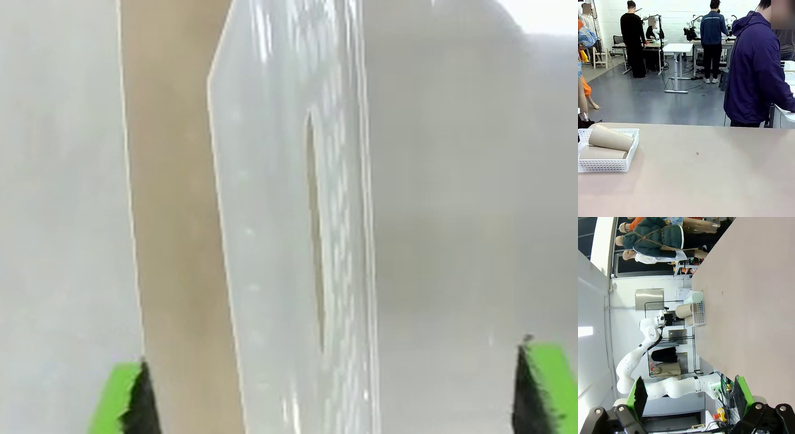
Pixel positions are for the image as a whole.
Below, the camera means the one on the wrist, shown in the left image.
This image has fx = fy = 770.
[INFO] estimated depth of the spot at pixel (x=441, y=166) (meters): 0.194
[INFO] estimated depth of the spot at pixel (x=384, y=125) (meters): 0.191
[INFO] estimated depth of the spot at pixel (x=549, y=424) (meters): 0.119
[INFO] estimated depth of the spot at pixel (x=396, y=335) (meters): 0.212
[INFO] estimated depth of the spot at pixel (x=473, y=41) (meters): 0.182
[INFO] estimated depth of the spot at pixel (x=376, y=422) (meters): 0.223
